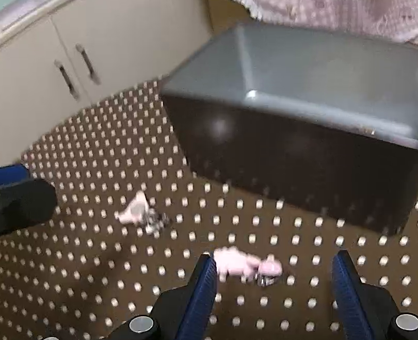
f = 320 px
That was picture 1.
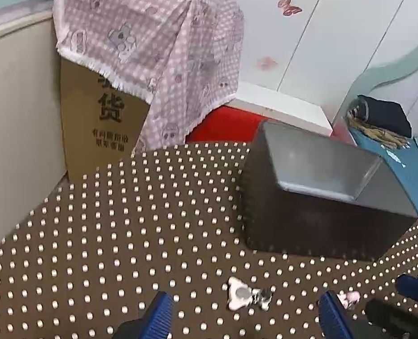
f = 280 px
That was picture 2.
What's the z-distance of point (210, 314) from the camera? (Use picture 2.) 16.3 cm
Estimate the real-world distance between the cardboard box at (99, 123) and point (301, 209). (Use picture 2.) 91.7 cm
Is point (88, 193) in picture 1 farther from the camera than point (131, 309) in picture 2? yes
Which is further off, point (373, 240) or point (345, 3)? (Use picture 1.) point (345, 3)
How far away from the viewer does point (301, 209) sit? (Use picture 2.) 18.2 cm
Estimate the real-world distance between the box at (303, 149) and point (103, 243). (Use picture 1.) 13.9 cm
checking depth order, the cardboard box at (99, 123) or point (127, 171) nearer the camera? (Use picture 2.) point (127, 171)
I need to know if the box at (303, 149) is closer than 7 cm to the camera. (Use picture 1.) no
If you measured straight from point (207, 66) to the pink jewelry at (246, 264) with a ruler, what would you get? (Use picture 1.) 12.8 cm
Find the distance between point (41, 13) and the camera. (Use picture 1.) 64.5 cm
